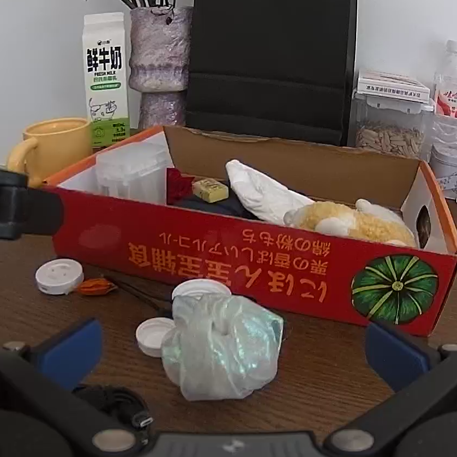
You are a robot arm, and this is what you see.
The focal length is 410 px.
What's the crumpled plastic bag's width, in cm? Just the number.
6.3
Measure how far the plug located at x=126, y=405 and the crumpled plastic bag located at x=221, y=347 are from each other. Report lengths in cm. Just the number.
6.0
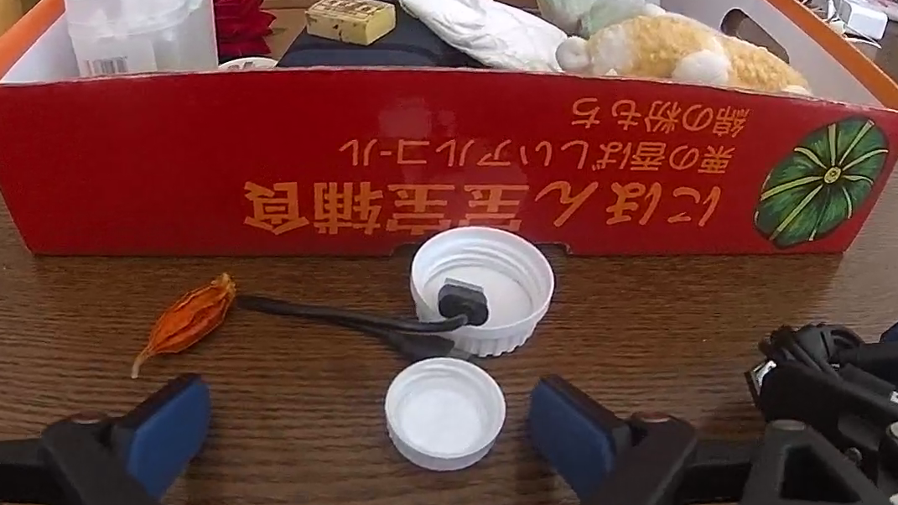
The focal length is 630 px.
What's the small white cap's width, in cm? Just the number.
3.0
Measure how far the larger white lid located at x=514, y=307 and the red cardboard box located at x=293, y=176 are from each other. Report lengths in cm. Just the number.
7.4
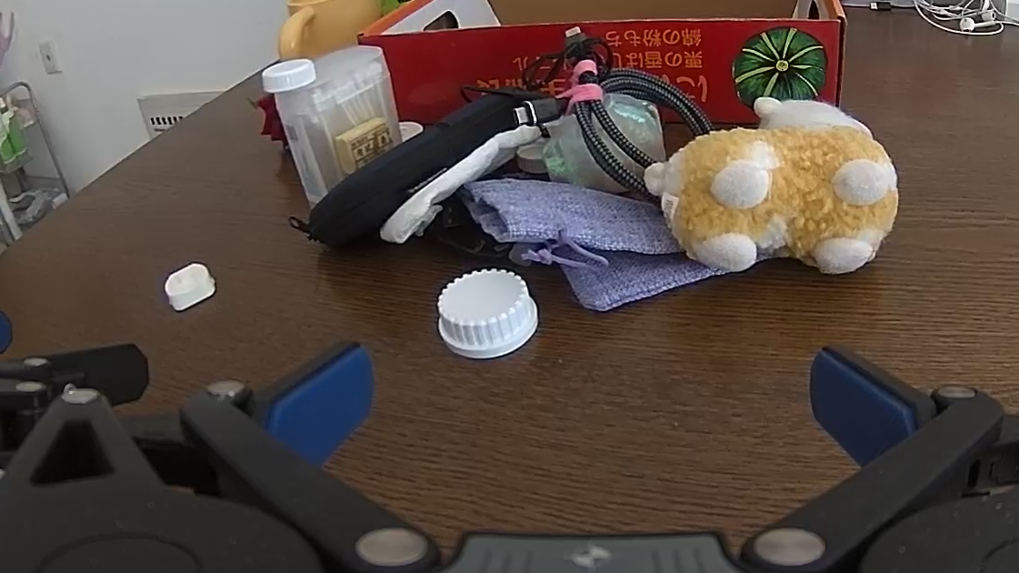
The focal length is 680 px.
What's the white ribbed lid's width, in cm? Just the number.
4.1
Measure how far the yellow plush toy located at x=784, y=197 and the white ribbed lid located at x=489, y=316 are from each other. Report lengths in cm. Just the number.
12.6
